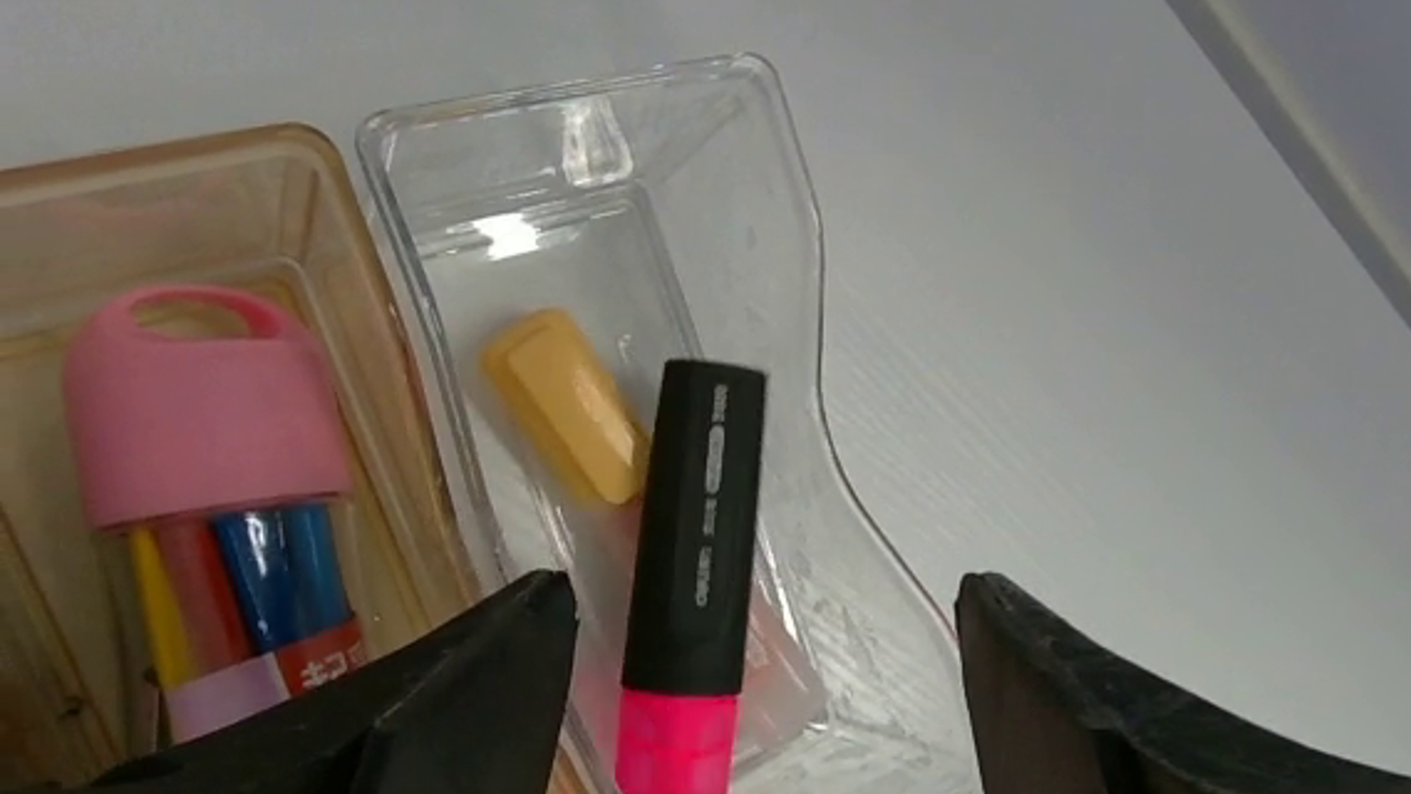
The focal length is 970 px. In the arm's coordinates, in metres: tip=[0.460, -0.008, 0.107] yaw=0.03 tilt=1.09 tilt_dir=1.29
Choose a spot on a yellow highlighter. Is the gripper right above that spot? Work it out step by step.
Yellow highlighter: at (167, 643)
Spot straight below the gripper: (619, 593)
Error right in the picture ≈ -0.080 m
Error up in the picture ≈ -0.008 m
Picture right, in the arm's axes = (cos(yaw), sin(yaw)) = (cos(0.03), sin(0.03)) = (1.000, 0.030)
Picture up, in the arm's axes = (-sin(yaw), cos(yaw)) = (-0.030, 1.000)
Move = error right × picture right + error up × picture up = -0.080 × (1.000, 0.030) + (-0.008) × (-0.030, 1.000) = (-0.080, -0.010) m
Goal = tip + move = (0.460, -0.008) + (-0.080, -0.010) = (0.380, -0.018) m
Distance to move = √((-0.080)² + (-0.010)²) = 0.081 m
Lined up (within 0.02 m)? 0.081 ≥ 0.02, so no
